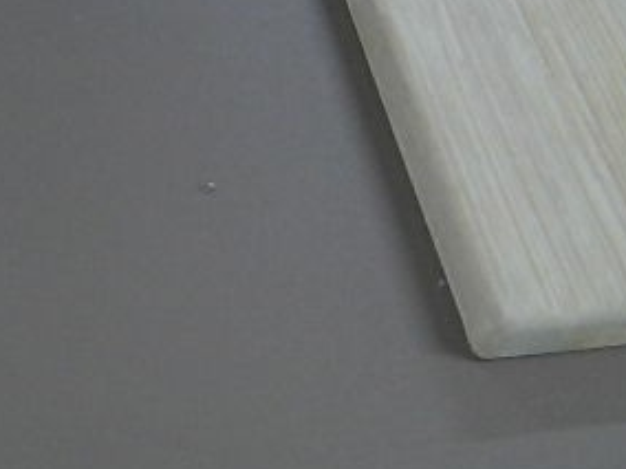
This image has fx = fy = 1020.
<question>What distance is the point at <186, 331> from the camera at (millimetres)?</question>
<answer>Relative to the camera, the point at <186, 331> sits at a depth of 236mm.</answer>
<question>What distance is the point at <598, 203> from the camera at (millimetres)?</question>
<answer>Relative to the camera, the point at <598, 203> sits at a depth of 261mm.</answer>
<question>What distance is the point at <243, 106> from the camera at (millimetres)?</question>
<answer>Relative to the camera, the point at <243, 106> sits at a depth of 281mm.</answer>
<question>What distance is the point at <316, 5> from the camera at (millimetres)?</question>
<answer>Relative to the camera, the point at <316, 5> sits at a depth of 311mm.</answer>
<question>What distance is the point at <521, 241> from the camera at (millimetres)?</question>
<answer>Relative to the camera, the point at <521, 241> sits at a depth of 250mm.</answer>
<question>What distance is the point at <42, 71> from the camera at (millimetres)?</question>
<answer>Relative to the camera, the point at <42, 71> sits at a depth of 276mm.</answer>
